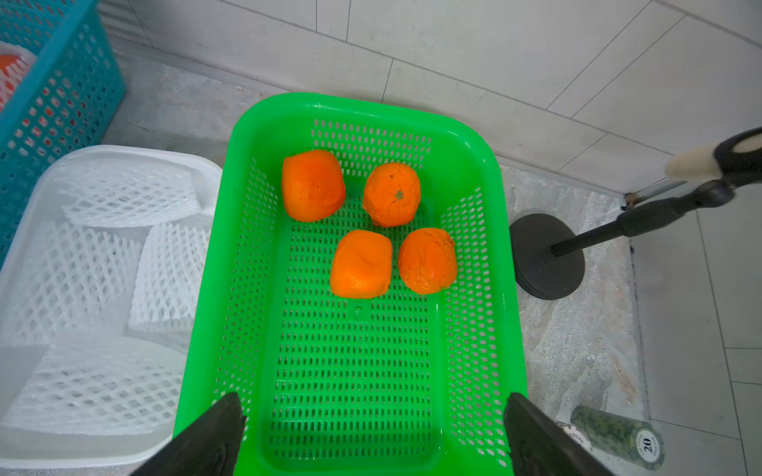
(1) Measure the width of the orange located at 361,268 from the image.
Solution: Around 0.060 m across.
